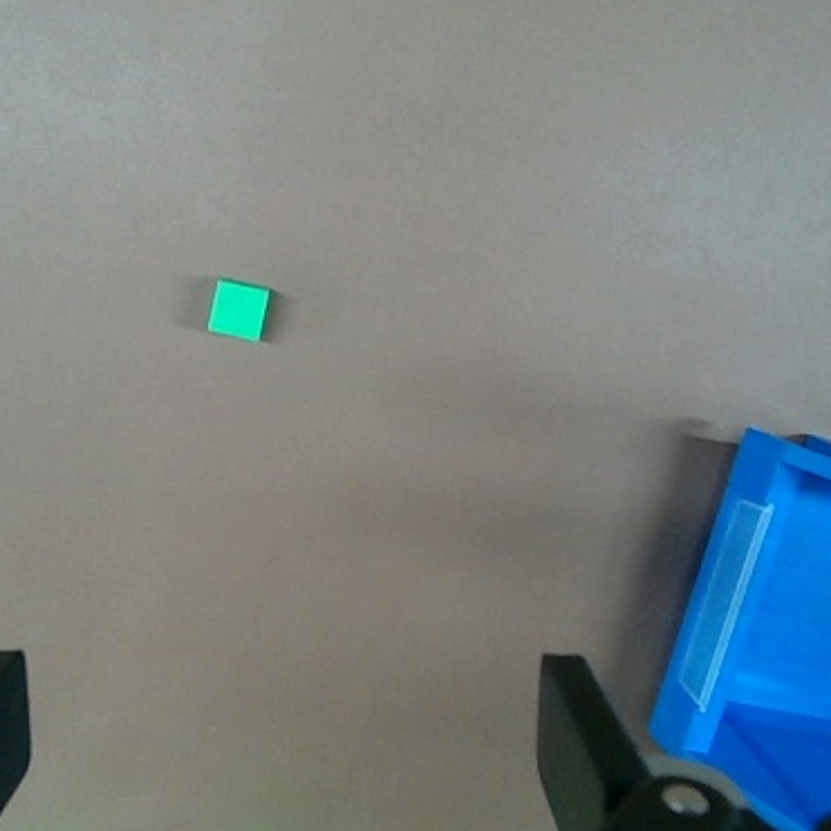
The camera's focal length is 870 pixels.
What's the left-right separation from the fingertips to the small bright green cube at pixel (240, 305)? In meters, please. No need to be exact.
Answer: Around 0.06 meters to the left.
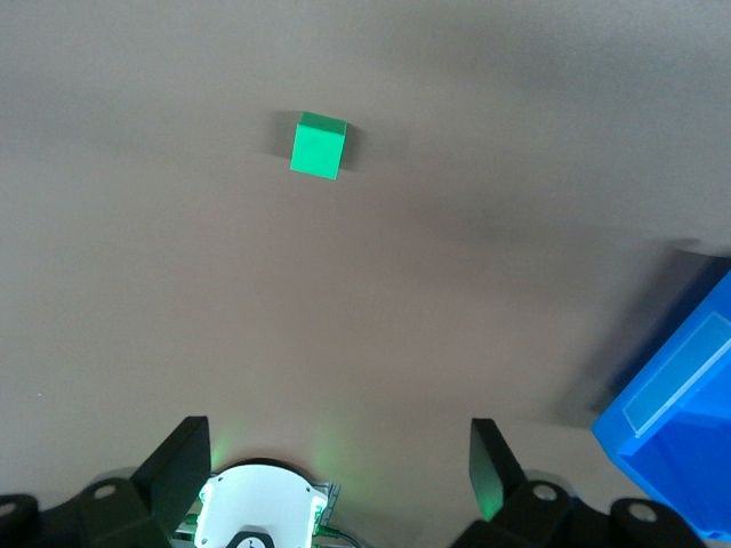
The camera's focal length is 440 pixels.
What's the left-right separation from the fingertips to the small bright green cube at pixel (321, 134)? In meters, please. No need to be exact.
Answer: Around 0.02 meters to the left.
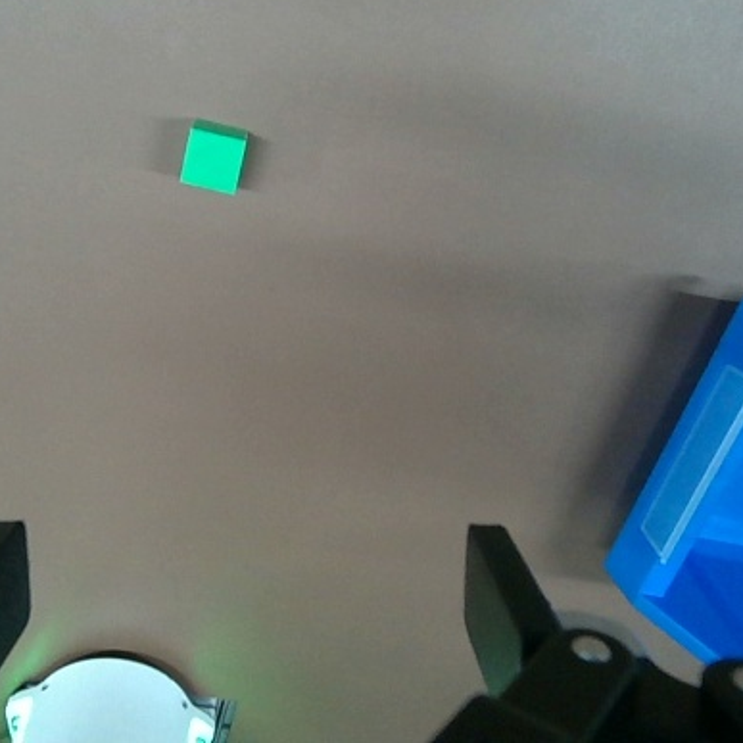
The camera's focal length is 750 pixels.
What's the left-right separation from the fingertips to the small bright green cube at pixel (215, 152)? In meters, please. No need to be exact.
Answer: Around 0.04 meters to the left.
